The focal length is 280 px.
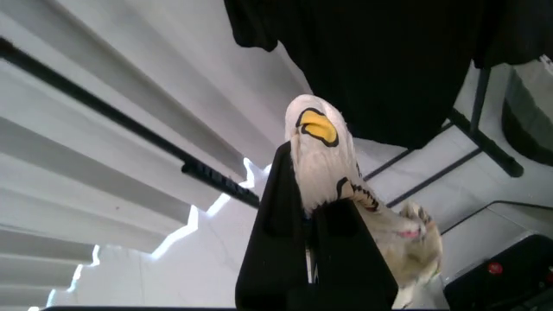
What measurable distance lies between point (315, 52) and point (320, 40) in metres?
0.042

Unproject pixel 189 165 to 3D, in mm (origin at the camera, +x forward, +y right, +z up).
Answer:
(568, -173, -15)

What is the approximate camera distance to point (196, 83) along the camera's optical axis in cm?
96.6

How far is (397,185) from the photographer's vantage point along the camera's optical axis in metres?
1.085

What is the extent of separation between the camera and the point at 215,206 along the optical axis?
1.402m

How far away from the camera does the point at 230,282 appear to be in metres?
1.211

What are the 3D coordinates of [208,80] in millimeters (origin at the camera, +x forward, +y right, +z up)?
(974, -231, 270)

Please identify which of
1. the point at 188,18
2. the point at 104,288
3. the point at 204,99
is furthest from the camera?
the point at 104,288

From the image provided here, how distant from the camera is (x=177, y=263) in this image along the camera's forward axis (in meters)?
1.363

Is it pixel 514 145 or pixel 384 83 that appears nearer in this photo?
pixel 384 83

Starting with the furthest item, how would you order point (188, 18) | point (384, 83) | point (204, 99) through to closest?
1. point (204, 99)
2. point (188, 18)
3. point (384, 83)

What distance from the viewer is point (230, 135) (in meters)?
1.230

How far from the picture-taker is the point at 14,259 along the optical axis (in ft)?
4.426

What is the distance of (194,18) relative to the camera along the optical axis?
0.789 metres

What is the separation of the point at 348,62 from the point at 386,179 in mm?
682

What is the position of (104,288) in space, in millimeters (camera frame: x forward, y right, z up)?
(1490, -919, -703)

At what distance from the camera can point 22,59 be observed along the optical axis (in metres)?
0.324

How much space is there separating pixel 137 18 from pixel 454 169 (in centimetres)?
113.8

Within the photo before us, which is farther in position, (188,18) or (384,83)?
(188,18)

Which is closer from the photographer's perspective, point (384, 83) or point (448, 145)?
point (384, 83)

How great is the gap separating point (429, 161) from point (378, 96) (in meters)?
0.596

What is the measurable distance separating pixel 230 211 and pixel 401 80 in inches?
40.19

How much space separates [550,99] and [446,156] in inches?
17.00
